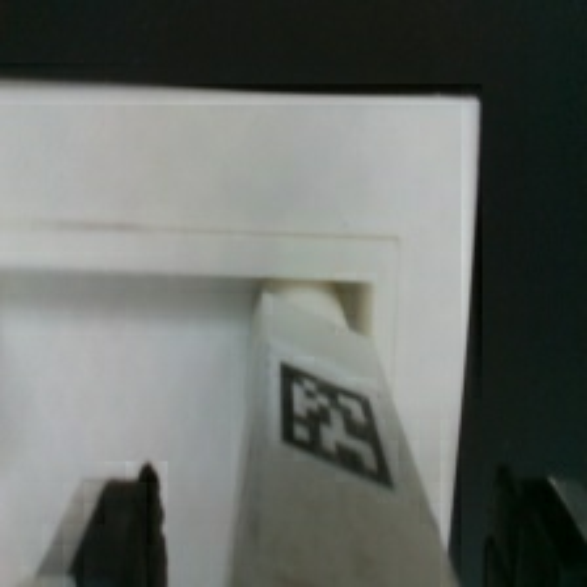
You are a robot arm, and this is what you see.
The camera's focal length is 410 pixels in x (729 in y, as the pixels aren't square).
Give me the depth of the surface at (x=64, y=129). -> Roughly 10.7 cm.
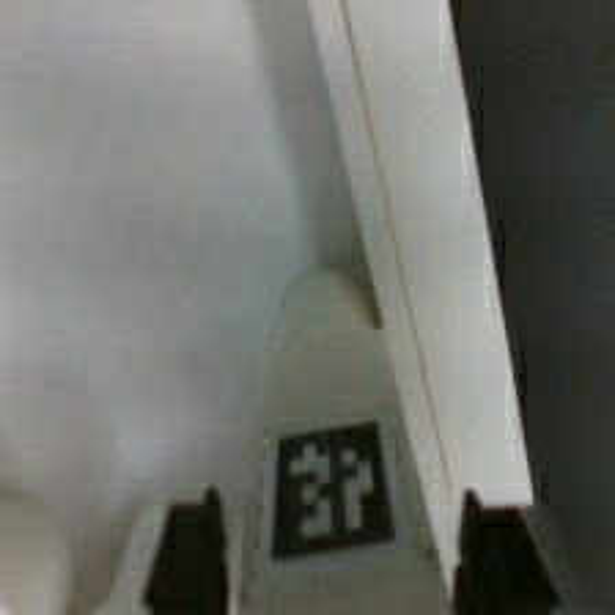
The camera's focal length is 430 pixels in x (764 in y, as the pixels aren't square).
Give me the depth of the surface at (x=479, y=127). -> Roughly 13.0 cm.
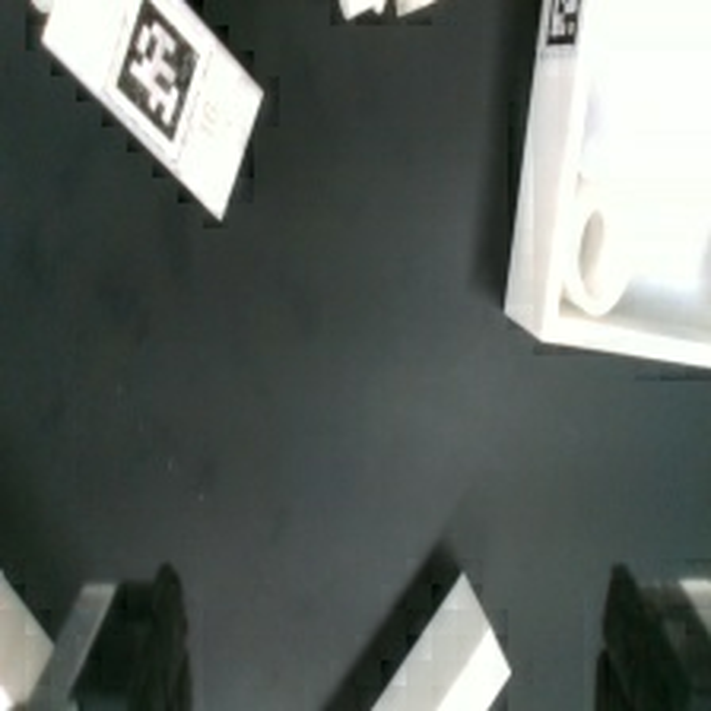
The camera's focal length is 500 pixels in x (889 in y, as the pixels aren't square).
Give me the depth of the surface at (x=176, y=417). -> Roughly 21.5 cm.
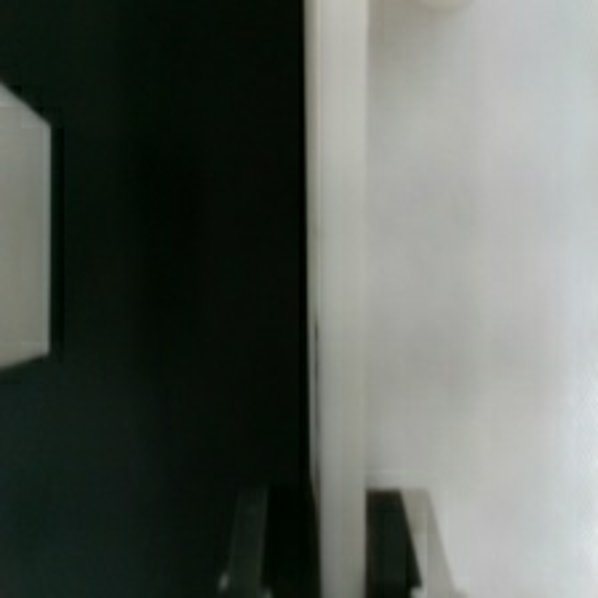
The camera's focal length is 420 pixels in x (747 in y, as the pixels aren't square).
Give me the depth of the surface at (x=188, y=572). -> Roughly 10.1 cm.
